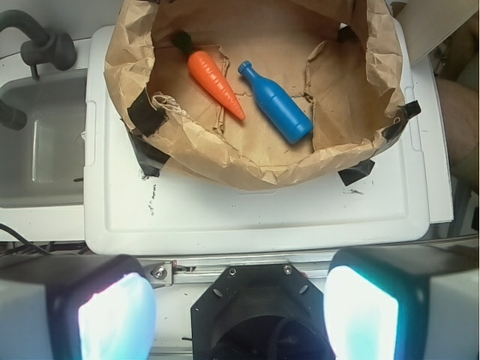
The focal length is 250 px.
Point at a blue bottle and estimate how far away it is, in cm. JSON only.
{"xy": [287, 116], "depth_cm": 26.8}
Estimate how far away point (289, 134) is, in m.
0.271
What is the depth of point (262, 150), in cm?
29.1
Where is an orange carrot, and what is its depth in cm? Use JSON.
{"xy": [204, 69], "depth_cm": 27.6}
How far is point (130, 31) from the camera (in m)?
0.195
